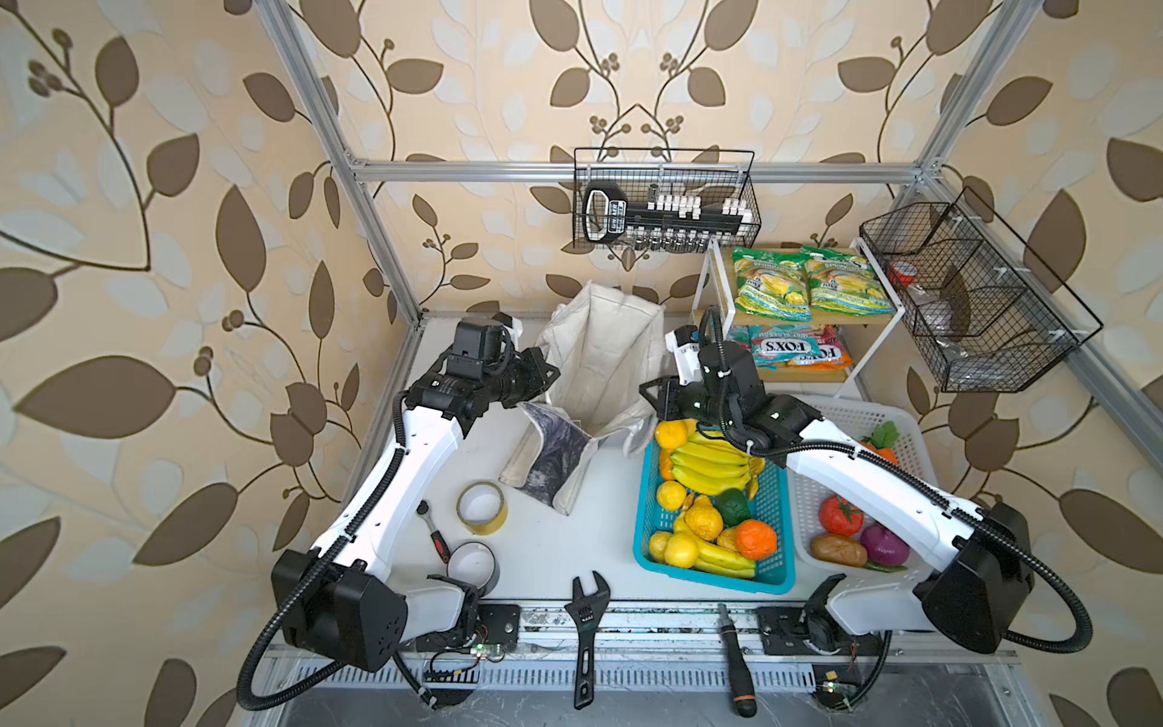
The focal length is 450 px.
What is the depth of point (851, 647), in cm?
73.3
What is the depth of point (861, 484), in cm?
48.2
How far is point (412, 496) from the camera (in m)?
0.457
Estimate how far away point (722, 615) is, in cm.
77.1
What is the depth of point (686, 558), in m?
0.740
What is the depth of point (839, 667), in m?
0.730
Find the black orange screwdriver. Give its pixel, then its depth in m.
(743, 686), 0.687 m
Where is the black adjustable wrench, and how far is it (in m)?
(584, 607), 0.768 m
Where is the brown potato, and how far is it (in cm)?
(834, 547), 78.7 cm
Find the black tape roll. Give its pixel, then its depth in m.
(481, 593), 0.795 m
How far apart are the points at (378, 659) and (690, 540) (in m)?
0.499
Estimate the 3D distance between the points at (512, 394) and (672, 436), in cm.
34.9
